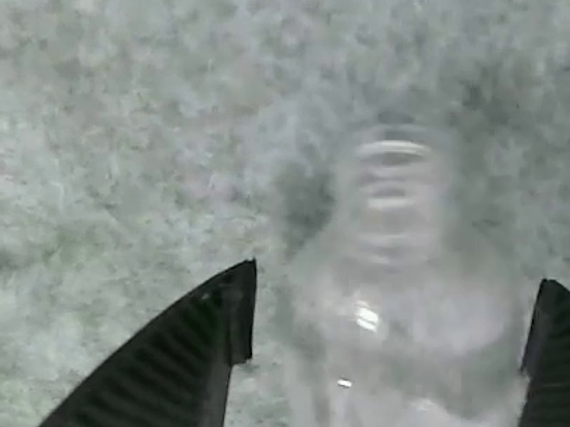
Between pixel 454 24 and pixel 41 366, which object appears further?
pixel 41 366

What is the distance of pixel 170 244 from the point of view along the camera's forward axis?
138 millimetres

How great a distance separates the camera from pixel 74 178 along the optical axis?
13.3 centimetres

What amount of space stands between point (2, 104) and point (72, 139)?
0.047 feet

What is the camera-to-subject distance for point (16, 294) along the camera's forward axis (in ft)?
0.487

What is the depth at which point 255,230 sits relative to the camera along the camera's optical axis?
0.135 meters

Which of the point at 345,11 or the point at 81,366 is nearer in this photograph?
the point at 345,11

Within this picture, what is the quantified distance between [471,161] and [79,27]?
7.8cm

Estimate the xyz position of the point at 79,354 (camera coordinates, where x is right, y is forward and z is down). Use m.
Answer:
(-0.049, 0.156, 0.033)

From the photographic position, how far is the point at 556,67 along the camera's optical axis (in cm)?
11.1

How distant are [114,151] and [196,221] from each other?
2.2 cm

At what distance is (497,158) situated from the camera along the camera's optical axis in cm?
12.1

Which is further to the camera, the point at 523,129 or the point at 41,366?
the point at 41,366

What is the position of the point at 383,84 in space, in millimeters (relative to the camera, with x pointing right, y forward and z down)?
(18, 116, -24)

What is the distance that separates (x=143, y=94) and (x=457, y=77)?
6.0 centimetres

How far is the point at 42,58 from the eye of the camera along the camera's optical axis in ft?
0.398

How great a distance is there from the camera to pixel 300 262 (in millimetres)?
135

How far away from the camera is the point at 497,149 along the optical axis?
0.120m

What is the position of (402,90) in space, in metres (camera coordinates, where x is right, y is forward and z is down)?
(0.022, 0.117, -0.023)

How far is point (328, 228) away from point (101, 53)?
0.056m
